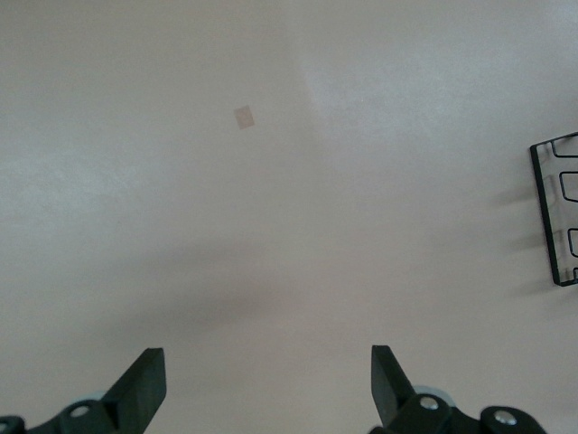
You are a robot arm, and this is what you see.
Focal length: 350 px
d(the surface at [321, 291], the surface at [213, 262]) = 179 mm
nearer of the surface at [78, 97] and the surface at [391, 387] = the surface at [391, 387]
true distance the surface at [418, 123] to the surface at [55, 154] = 553 mm
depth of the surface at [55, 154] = 531 mm
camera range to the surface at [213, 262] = 555 mm
